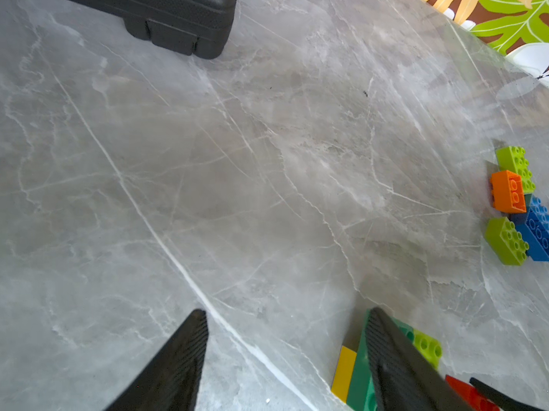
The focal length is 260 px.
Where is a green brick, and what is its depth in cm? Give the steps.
Pixel: (509, 247)
Edges: (493, 250), (519, 232)
Span in pixels = sqrt((519 - 493)^2 + (250 - 232)^2) = 32 px
Real span ≈ 3.7 cm
Depth = focal length * real span / span in pixels = 260 * 3.7 / 32 = 30.1 cm
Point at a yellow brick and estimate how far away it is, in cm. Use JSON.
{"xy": [346, 364], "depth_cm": 20.3}
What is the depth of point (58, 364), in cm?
14.4
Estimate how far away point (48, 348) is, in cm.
14.3
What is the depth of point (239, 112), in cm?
22.4
